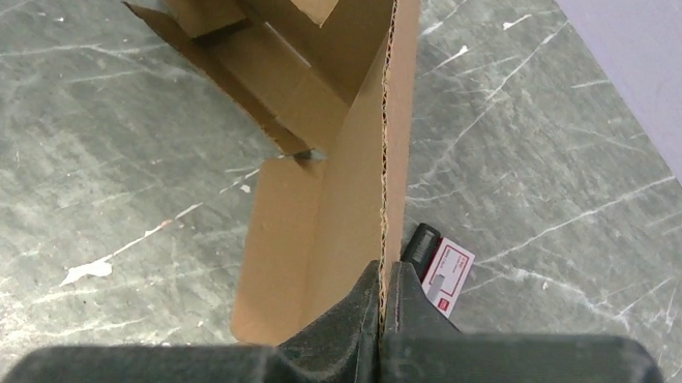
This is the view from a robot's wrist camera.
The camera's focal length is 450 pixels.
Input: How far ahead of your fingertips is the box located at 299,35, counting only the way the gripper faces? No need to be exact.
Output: 12 inches
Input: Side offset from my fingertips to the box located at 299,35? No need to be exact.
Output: 4 inches to the left
